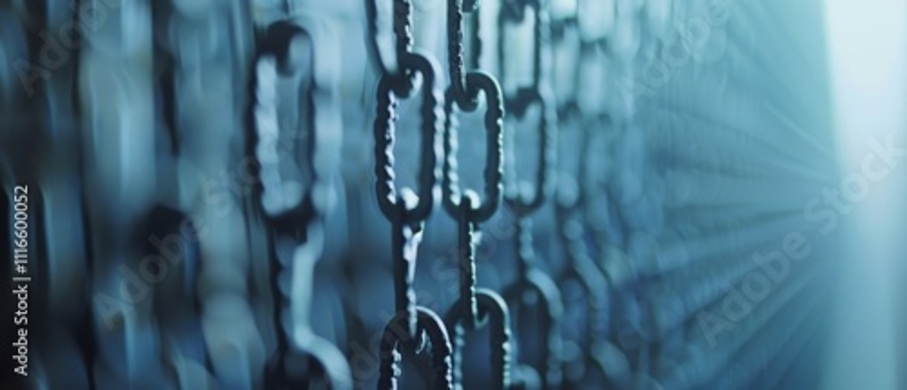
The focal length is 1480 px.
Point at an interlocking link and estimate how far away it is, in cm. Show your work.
Location: (385, 142)
Edge pixels: (403, 222), (412, 53)
Span in the image = √((412 − 403)² + (222 − 53)²) = 169 px
Actual span ≈ 4.4 cm
Depth = focal length × actual span ÷ span in the image = 1480 × 4.4 ÷ 169 = 38.5 cm
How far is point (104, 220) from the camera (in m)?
0.379
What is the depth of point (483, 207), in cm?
42.6
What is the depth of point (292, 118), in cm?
43.0
